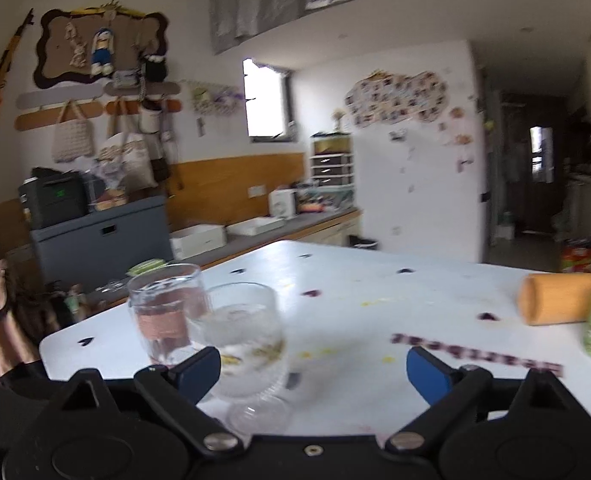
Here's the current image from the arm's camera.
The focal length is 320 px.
Input: From the camera's point of view, is the point at (485, 82) or the cup at (246, 343) farther away? Use a full sentence.
Output: When the cup at (246, 343) and the point at (485, 82) are compared by camera distance, the farther is the point at (485, 82).
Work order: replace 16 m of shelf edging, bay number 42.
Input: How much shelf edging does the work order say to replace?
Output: 16 m of edging
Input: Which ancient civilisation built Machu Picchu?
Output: The Inca
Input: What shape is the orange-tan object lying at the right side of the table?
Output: Roughly a cylinder
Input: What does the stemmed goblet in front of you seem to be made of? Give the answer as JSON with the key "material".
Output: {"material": "glass"}
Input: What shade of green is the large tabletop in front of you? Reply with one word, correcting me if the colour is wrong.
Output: White
